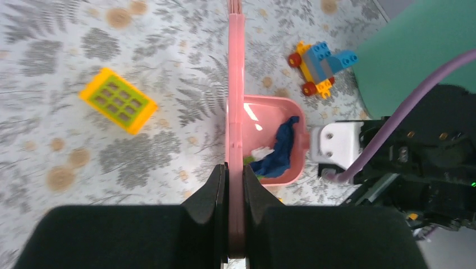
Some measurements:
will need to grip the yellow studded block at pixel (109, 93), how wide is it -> The breadth of the yellow studded block at pixel (109, 93) is about 0.064 m.
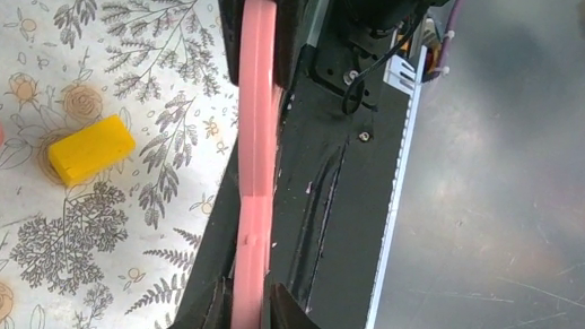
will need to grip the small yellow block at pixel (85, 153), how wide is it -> The breadth of the small yellow block at pixel (85, 153) is about 0.028 m.
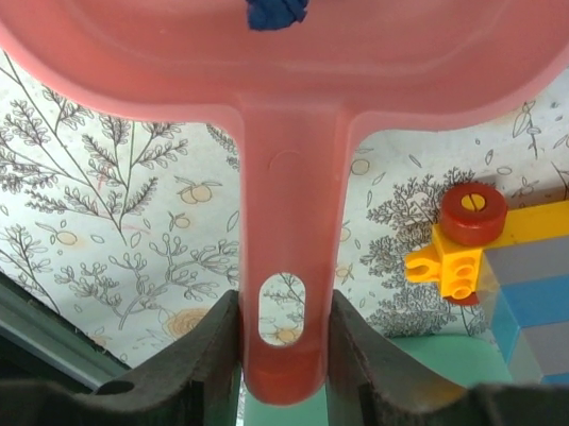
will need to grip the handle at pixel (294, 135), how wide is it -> The breadth of the handle at pixel (294, 135) is about 0.024 m.
